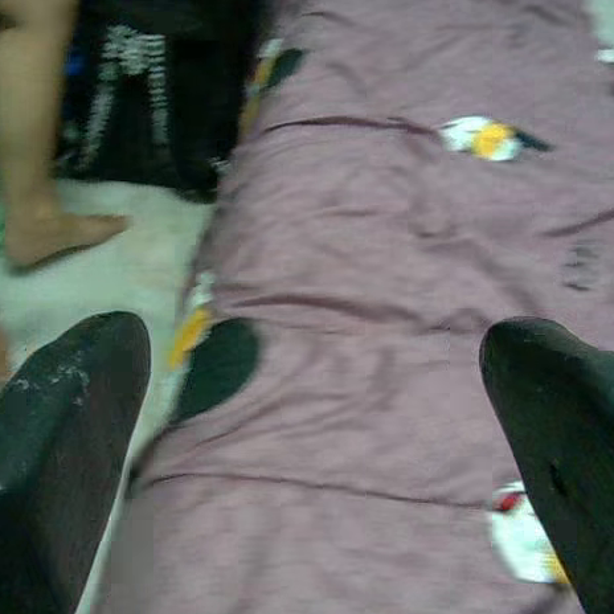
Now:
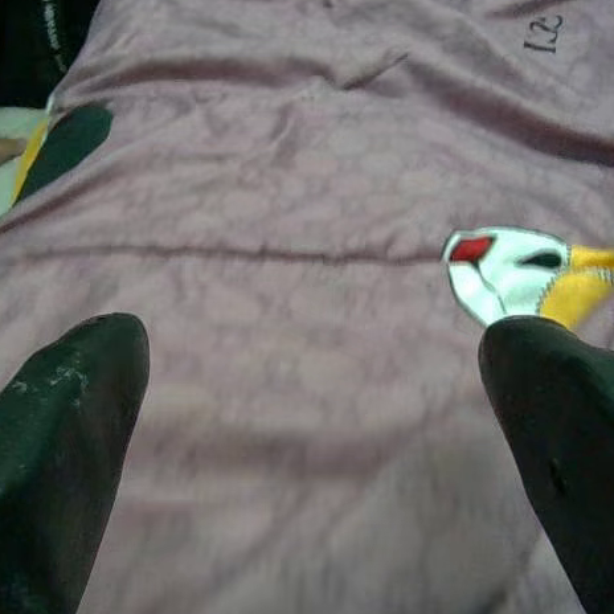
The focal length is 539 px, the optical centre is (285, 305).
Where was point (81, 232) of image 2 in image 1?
[258, 459]
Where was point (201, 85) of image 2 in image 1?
[326, 315]
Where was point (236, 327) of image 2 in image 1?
[361, 551]
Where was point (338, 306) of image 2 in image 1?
[422, 538]
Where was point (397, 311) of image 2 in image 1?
[459, 545]
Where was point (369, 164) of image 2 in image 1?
[444, 410]
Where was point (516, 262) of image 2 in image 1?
hidden
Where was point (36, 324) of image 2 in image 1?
[243, 537]
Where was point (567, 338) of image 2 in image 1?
on the gripper
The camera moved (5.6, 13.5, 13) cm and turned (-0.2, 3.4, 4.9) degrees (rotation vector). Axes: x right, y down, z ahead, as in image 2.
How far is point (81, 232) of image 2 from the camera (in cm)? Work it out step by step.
Same point in image 1: (258, 459)
Lens distortion: small
With the camera's turn undone = (258, 459) rotated by (0.2, -3.4, -4.9) degrees = (239, 461)
Disparity in y = 461 − 232 = 229 px
Pixels from centre = 461 − 305 = 156 px
Depth = (focal length × move down − pixels from centre × move ahead) / disparity = (539 × 13.5 − 156 × 13) / 229 = (7276.5 − 2028) / 229 = 5248.5 / 229 = 22.9 cm
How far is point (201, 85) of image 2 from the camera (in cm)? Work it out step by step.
Same point in image 1: (326, 315)
Lens distortion: small
With the camera's turn undone = (326, 315) rotated by (0.2, -3.4, -4.9) degrees = (295, 311)
Disparity in y = 311 − 85 = 226 px
Pixels from centre = 311 − 305 = 6 px
Depth = (focal length × move down − pixels from centre × move ahead) / disparity = (539 × 13.5 − 6 × 13) / 226 = (7276.5 − 78) / 226 = 7198.5 / 226 = 31.9 cm
